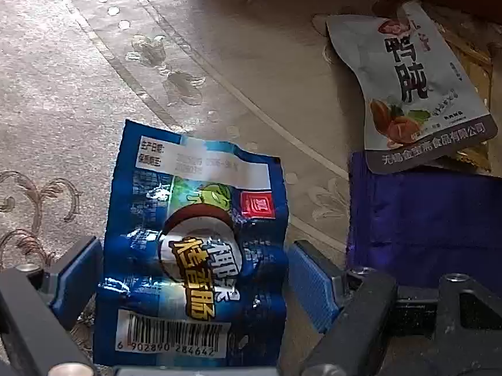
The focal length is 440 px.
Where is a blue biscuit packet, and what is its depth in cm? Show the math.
Position in the image: (194, 258)
Endpoints: (105, 241), (287, 266)
Size in the image = sqrt((287 - 105)^2 + (266 - 241)^2) = 184 px
Physical size: about 5.8 cm
Distance = focal length * physical size / size in the image = 440 * 5.8 / 184 = 13.9 cm
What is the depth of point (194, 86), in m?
0.174
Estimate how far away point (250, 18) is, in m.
0.188
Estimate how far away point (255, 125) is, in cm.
17.0
